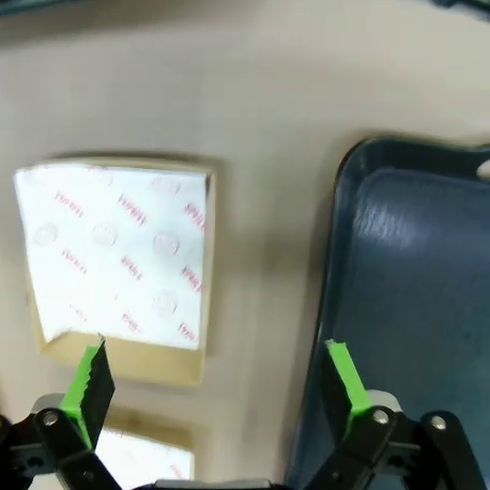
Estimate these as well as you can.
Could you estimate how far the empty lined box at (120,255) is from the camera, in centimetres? 27.5 cm.
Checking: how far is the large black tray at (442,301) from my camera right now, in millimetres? 240 mm.
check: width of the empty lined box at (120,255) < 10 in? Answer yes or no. Yes.
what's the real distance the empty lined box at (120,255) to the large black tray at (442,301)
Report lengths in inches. 9.3 in.
